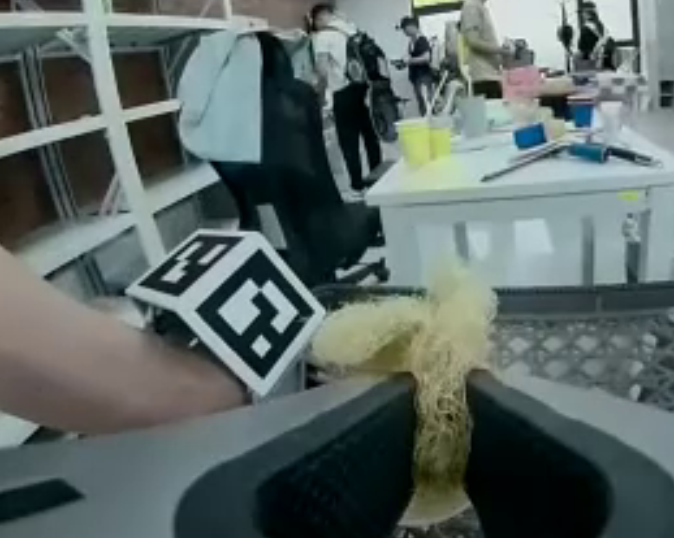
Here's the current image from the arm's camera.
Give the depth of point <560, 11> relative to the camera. 340.6 cm
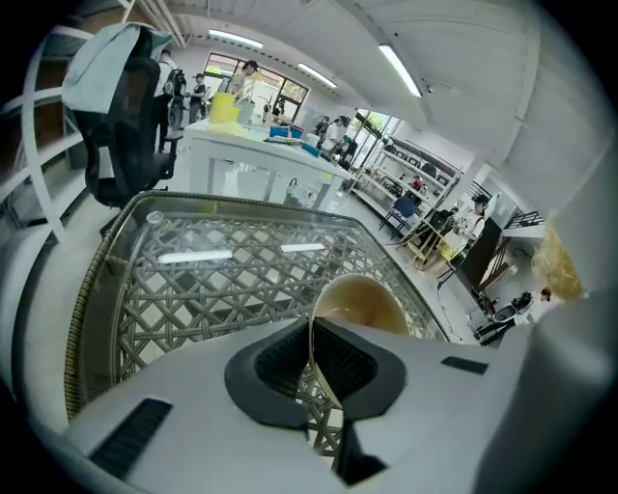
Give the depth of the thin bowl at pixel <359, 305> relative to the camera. 14.2 cm
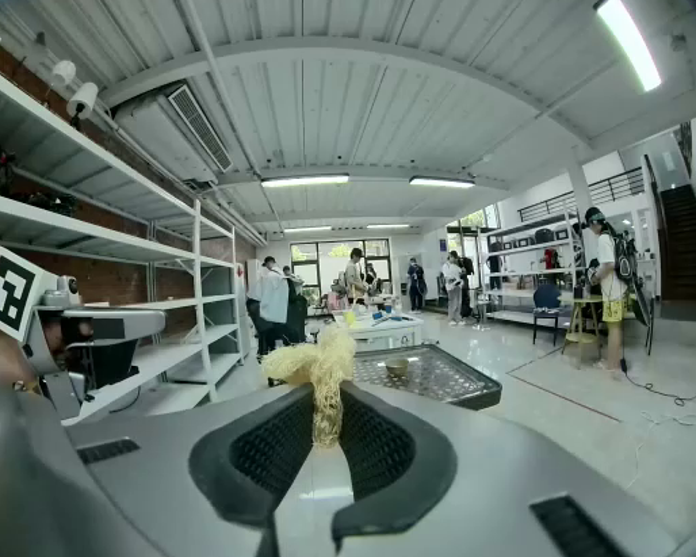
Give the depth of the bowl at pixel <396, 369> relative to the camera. 84.6 cm
